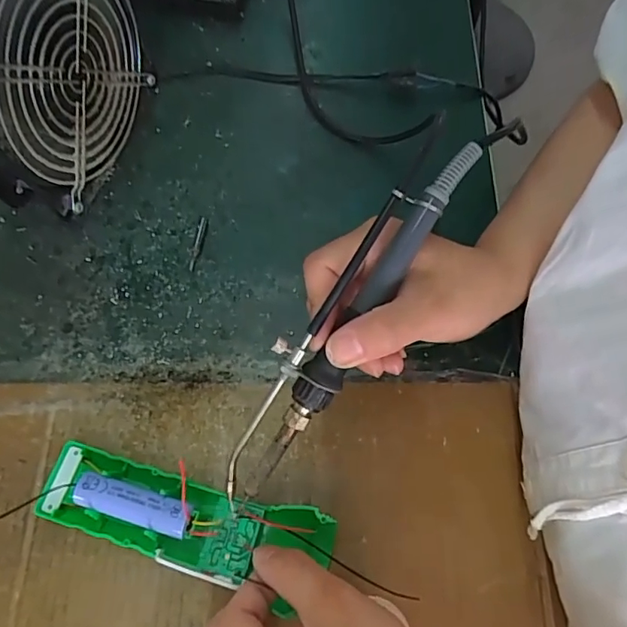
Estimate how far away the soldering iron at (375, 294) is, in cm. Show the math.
Opposite edges: (516, 117), (228, 502)
Physical size across the view ≈ 22.9 cm
Size in pixels = √((516 − 228)² + (502 − 117)²) = 481 px
Focal length ≈ 520 px
Depth = focal length × physical size / size in pixels = 520 × 22.9 / 481 = 24.8 cm
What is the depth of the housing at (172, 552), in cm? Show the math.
Opposite edges: (43, 487), (330, 564)
Physical size across the view ≈ 15.6 cm
Size in pixels = √((330 − 43)² + (564 − 487)²) = 297 px
Depth = focal length × physical size / size in pixels = 520 × 15.6 / 297 = 27.3 cm
